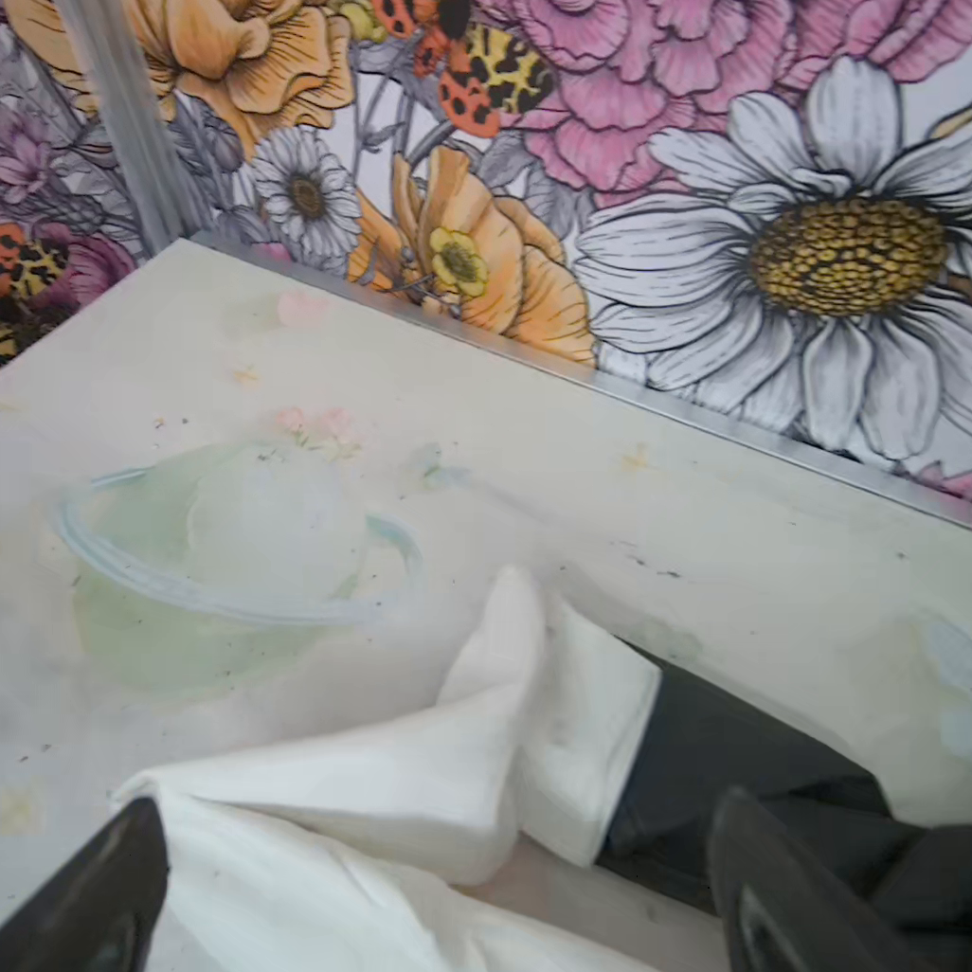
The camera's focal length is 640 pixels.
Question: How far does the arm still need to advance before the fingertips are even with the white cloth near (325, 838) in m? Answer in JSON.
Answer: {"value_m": 0.089}

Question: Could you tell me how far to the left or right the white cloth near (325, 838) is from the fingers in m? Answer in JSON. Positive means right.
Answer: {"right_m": -0.038}

